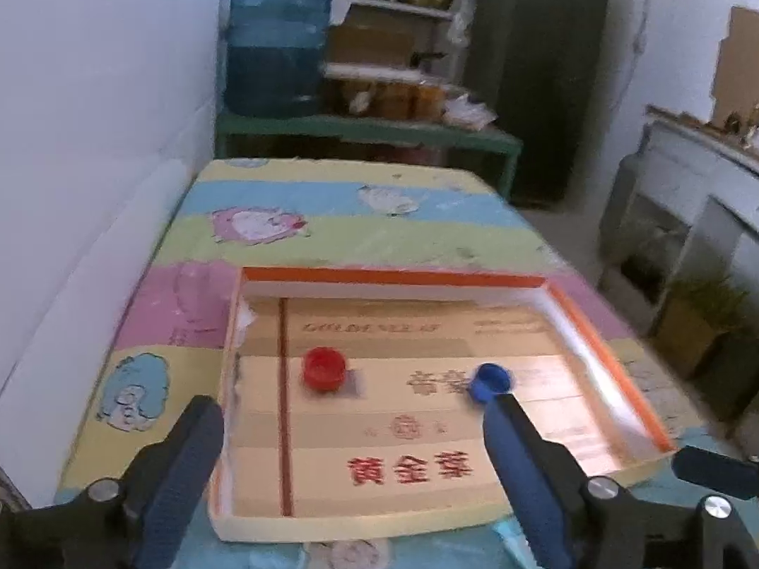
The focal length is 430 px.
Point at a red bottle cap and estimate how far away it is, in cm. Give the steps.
Position in the image: (324, 367)
Edge pixels: (324, 346), (324, 392)
Size in pixels = 392 − 346 = 46 px
Actual size ≈ 3.2 cm
Depth = focal length × actual size ÷ size in pixels = 430 × 3.2 ÷ 46 = 29.9 cm
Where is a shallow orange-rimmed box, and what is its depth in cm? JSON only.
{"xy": [386, 457], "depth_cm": 25.0}
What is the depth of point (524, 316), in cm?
39.5
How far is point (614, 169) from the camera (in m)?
1.959
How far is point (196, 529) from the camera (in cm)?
19.2
